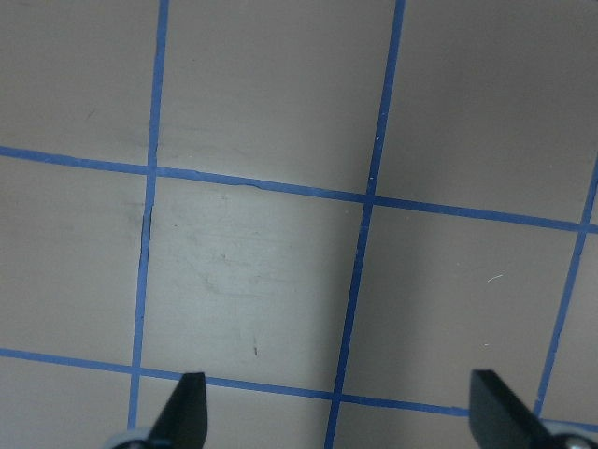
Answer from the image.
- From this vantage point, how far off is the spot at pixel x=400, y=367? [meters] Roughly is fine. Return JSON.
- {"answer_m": 0.51}
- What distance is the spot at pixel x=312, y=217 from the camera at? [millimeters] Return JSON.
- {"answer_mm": 480}
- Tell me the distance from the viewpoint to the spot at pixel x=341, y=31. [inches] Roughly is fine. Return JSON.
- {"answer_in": 18}
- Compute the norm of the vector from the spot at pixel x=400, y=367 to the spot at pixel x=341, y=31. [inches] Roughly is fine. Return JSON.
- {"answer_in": 15}
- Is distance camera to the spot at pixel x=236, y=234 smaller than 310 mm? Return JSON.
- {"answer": false}
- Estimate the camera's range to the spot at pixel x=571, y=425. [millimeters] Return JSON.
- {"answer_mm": 519}
